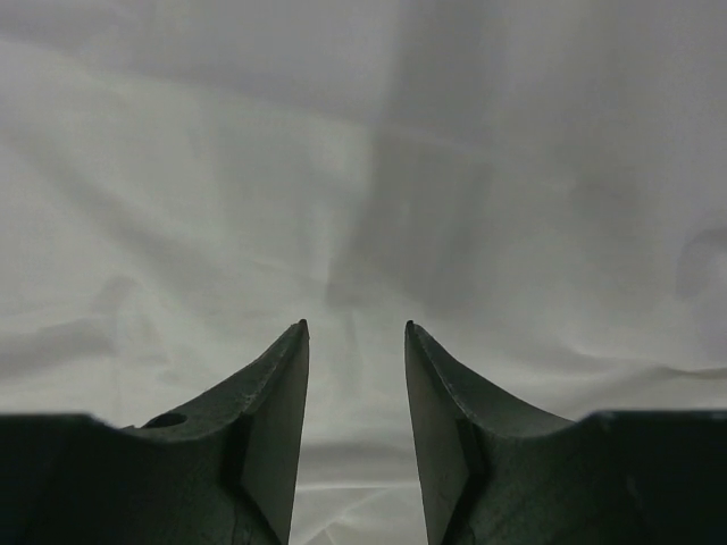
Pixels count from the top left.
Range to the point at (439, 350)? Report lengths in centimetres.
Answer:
11.7
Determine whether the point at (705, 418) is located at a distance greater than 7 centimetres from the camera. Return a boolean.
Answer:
False
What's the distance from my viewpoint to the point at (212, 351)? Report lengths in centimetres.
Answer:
19.7
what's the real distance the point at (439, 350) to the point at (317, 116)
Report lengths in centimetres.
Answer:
8.0
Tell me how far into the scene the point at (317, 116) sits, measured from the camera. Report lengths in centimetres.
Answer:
13.8
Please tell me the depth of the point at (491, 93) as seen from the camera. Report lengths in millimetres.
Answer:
129
